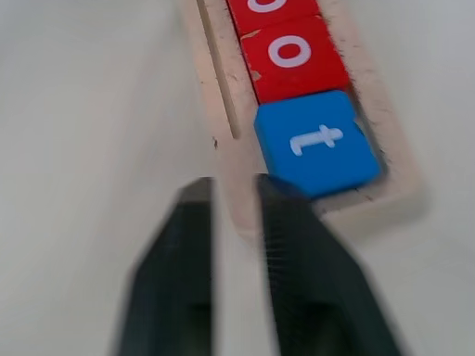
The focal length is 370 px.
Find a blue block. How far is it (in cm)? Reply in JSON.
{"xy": [315, 148], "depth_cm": 11.1}
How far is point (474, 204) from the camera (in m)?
0.122
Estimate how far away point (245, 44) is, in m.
0.130
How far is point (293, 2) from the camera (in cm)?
13.4
